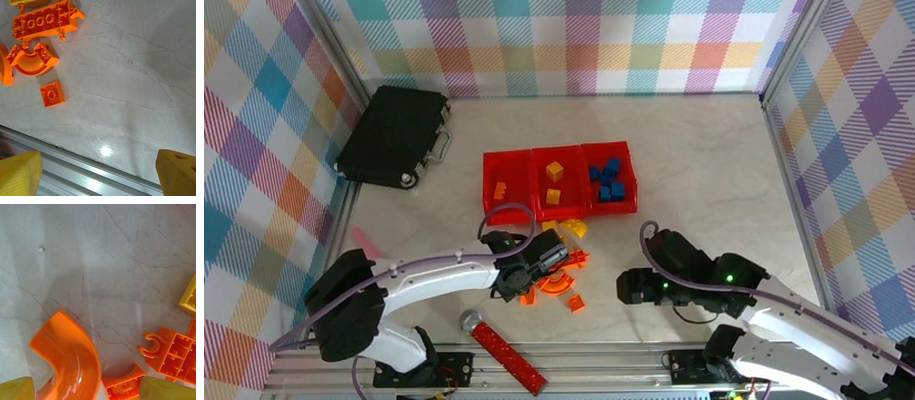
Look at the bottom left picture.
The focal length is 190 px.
1. Looking down the gripper's axis, how far ahead of the tips is the orange arch at pixel 73,368? Reply in plain English.
To be level with the orange arch at pixel 73,368, the gripper must still advance 3 centimeters.
2. pointing line of jaws within 4 centimeters of the orange arch at pixel 73,368
Return a boolean.
True
